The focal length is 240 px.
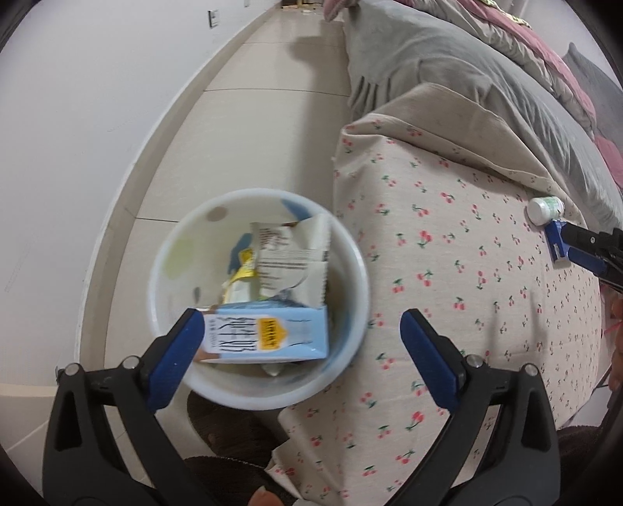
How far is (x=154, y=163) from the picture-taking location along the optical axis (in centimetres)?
57.0

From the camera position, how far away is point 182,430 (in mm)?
351

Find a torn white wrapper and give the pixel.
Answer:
[292,257]

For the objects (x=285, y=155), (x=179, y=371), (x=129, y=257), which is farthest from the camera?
(x=285, y=155)

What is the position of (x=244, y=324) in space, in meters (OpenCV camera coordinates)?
(-0.047, 0.064, 0.184)

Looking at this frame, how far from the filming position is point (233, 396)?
0.149 metres

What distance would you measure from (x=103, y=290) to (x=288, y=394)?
524 mm

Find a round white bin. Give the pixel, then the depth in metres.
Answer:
(164, 273), 0.187 metres

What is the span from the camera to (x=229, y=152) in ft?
2.016

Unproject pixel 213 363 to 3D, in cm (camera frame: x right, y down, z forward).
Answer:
(-8.4, 11.1, 19.6)

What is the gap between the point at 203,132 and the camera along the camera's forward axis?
64.5 cm

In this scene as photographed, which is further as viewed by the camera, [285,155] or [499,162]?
[285,155]

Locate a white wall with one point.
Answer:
(78, 117)

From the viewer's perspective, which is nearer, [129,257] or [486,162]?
[486,162]

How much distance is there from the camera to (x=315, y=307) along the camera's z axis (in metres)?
0.186

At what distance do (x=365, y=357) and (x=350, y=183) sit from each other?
0.180 m

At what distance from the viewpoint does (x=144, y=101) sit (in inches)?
17.88

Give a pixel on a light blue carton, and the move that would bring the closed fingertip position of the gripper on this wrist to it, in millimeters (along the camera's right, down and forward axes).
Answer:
(273, 331), offset (-23, 34, 53)

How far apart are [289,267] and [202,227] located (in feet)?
0.302

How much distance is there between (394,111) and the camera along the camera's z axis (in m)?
0.217

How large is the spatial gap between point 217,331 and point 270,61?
44.73 inches
